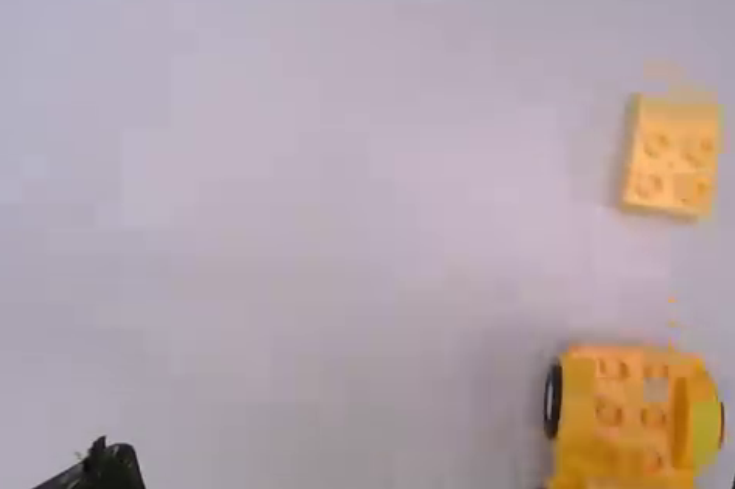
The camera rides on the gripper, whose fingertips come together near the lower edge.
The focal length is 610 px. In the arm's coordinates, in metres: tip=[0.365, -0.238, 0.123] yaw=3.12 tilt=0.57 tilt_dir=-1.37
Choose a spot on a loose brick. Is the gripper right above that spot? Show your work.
Loose brick: at (673, 157)
Spot straight below the gripper: (487, 381)
Gap right in the image: about 0.071 m
Gap up in the image: about 0.085 m
Image right, in the arm's axes = (cos(yaw), sin(yaw)) = (cos(3.12), sin(3.12)) = (-1.000, 0.022)
Image up, in the arm's axes = (-sin(yaw), cos(yaw)) = (-0.022, -1.000)
Move = gap right * image right + gap up * image up = 0.071 * (-1.000, 0.022) + 0.085 * (-0.022, -1.000) = (-0.073, -0.083) m
Target = tip + move = (0.365, -0.238) + (-0.073, -0.083) = (0.292, -0.321) m
Distance to move = sqrt((-0.073)^2 + (-0.083)^2) = 0.111 m
Lined up (within 0.02 m)? 0.111 >= 0.02, so no
